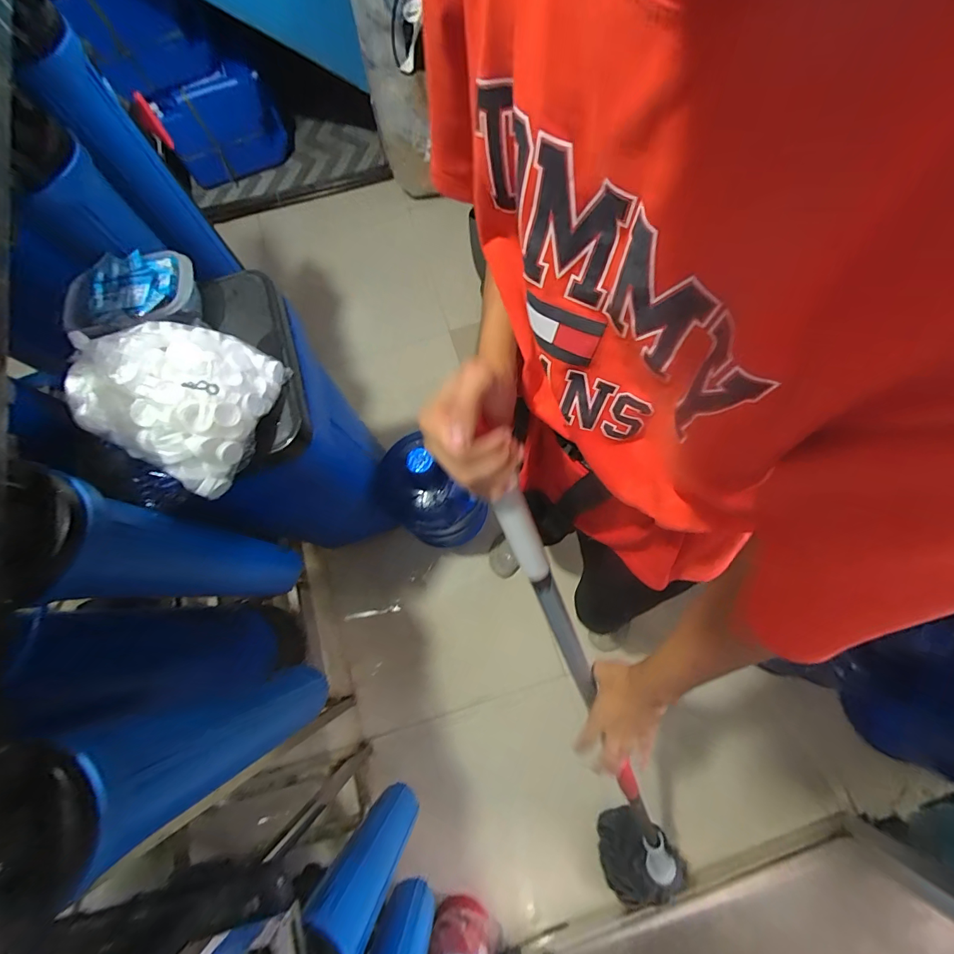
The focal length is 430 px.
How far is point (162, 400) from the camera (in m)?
0.512
